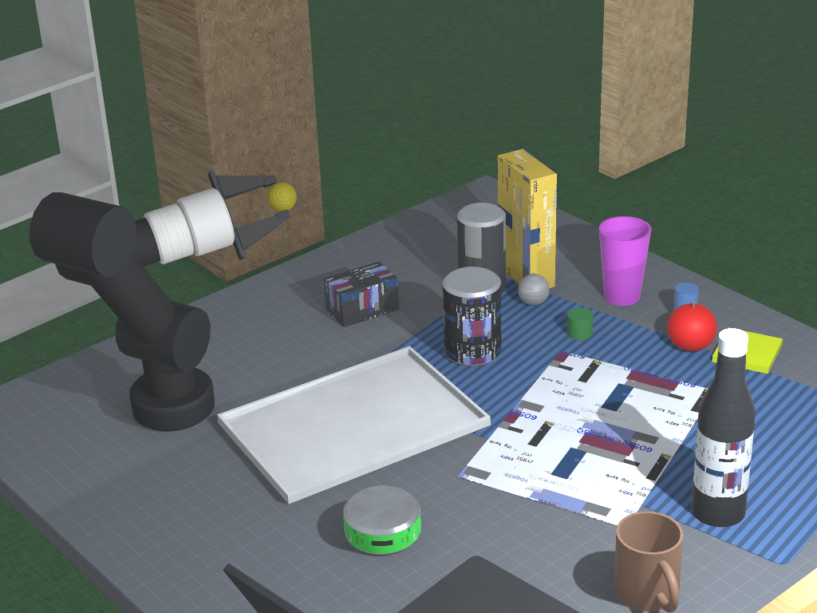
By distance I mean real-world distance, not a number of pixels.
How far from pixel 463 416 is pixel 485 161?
2.308 m

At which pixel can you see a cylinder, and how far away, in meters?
(580, 323), 2.034 meters

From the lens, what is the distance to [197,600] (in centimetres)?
164.4

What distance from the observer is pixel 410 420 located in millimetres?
1903

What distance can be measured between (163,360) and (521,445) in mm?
439

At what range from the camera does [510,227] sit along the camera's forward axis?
7.064 feet

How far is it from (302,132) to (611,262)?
166.4 cm

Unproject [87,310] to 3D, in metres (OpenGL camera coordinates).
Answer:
(-0.737, -0.008, -3.567)

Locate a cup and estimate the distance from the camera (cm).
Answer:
(623, 258), 207.2 cm

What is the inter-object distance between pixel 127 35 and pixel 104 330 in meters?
1.806

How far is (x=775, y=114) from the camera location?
4339 mm

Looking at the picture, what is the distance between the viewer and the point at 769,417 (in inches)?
74.31

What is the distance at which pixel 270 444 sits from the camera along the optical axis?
1869 millimetres

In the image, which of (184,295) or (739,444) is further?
(184,295)

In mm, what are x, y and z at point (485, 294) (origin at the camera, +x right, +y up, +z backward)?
(97, 14, -1949)

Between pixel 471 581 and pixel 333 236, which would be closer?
pixel 471 581

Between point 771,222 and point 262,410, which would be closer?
point 262,410

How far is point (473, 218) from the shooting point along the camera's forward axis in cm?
209.0

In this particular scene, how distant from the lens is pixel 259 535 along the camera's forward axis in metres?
1.731
